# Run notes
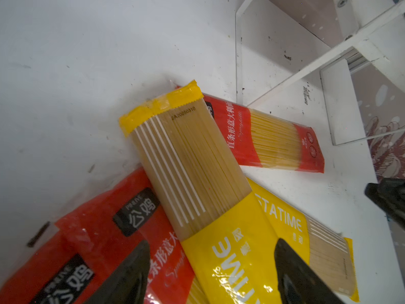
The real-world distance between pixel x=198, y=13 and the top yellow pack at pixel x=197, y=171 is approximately 26 cm.
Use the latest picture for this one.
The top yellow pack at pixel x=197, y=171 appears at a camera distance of 16 cm.
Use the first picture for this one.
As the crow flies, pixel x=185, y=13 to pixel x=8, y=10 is 20 cm.
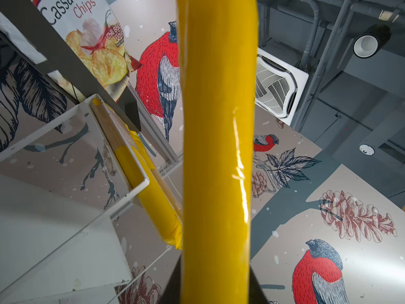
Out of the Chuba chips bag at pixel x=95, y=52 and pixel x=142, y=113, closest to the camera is the Chuba chips bag at pixel x=95, y=52.
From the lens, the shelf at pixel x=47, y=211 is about 34 cm away.
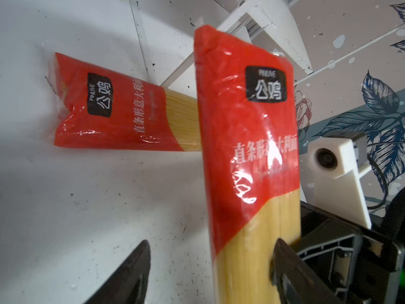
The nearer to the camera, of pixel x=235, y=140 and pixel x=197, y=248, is pixel x=235, y=140.
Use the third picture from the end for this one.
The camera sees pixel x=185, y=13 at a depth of 27 cm.
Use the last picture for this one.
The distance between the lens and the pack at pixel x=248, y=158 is 9 cm.
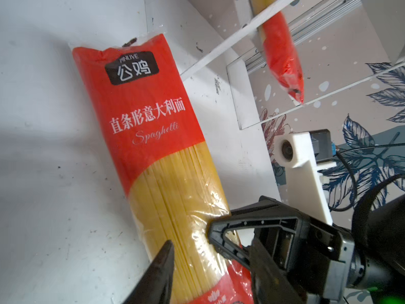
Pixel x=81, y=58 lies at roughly 15 cm from the camera.
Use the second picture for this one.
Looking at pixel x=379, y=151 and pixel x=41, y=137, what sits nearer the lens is pixel x=41, y=137.
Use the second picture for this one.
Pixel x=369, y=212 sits 60 cm from the camera.
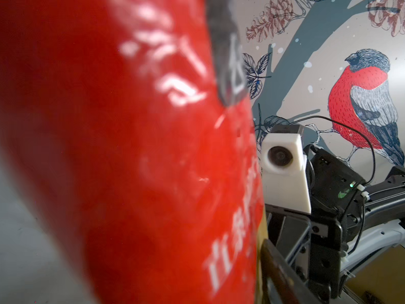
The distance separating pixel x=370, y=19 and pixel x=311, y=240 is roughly 68 cm.
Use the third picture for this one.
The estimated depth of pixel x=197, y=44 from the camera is 8 cm.
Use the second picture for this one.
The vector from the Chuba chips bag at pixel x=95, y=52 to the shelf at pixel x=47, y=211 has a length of 29 cm.
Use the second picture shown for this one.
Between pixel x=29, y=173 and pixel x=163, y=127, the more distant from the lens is pixel x=163, y=127.
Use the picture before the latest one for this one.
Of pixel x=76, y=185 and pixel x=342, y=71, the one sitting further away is pixel x=342, y=71.
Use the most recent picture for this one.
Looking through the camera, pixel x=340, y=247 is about 15 cm away.
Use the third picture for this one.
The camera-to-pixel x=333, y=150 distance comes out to 14 cm.
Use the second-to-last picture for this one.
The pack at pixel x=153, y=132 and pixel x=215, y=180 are 7 cm apart.
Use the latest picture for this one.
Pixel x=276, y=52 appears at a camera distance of 59 cm.
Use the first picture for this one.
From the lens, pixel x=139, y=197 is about 15 cm away.
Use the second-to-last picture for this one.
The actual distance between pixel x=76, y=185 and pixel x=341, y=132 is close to 70 cm.
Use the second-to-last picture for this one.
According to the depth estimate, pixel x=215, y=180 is 16 cm from the camera.
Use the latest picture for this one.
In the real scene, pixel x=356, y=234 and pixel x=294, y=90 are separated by 48 cm, point to point.
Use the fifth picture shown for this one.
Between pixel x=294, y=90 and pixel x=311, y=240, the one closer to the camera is pixel x=311, y=240.
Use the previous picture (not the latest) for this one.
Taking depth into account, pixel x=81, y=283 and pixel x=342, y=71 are 79 cm apart.
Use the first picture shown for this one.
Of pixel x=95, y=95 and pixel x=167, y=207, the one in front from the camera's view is pixel x=167, y=207.
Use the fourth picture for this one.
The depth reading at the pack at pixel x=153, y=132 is 15 cm.
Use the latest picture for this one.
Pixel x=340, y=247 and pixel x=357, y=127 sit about 57 cm from each other.
